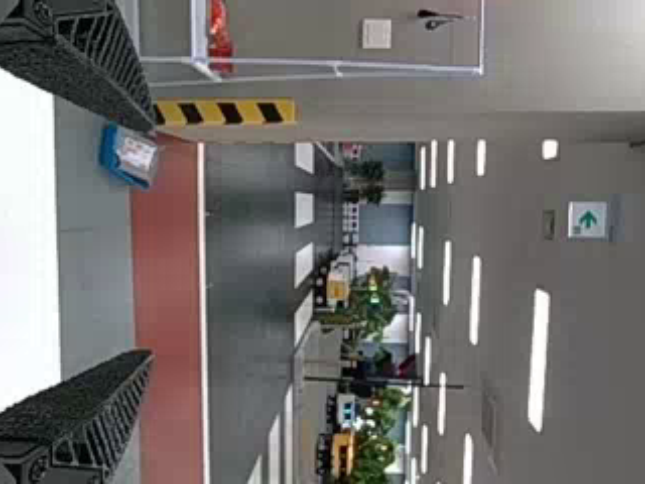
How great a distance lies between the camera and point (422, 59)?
6.168ft

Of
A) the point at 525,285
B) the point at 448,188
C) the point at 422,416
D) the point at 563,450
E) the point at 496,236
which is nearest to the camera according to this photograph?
the point at 563,450

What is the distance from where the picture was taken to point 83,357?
1778mm

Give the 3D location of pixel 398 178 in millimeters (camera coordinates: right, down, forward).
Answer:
(2386, -1996, 13727)

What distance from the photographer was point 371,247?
13758mm

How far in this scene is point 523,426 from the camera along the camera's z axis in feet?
13.982

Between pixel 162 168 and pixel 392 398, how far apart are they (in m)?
11.721

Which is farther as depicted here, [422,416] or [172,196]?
[422,416]

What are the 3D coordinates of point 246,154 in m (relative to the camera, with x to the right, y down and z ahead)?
(-0.713, -0.830, 4.139)

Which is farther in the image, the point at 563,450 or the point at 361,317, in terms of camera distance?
the point at 361,317

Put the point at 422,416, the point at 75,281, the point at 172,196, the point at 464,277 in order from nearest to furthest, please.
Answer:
the point at 75,281, the point at 172,196, the point at 464,277, the point at 422,416

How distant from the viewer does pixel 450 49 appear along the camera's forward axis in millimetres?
1864

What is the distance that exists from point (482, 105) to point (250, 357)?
3.369m

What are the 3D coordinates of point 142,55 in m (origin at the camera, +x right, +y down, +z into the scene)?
(-0.842, -0.872, 2.033)

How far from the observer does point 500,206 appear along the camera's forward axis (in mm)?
5198

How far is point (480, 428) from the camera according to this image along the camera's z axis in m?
5.809

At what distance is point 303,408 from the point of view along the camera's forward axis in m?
7.356

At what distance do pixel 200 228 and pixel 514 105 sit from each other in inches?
81.76

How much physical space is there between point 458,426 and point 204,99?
679.2cm

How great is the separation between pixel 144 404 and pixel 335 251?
10772 millimetres

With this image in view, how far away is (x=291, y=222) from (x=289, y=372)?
86.63 inches

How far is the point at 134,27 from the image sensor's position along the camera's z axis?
6.457ft

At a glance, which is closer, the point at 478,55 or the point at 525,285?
the point at 478,55
